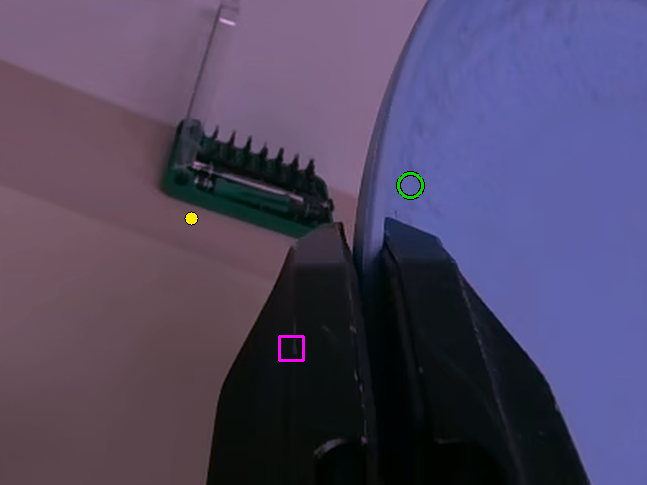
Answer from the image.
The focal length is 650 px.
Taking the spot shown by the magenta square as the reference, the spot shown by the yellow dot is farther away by 448 millimeters.
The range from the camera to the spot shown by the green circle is 116 millimeters.
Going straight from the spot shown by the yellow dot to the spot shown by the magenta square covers 461 millimeters.
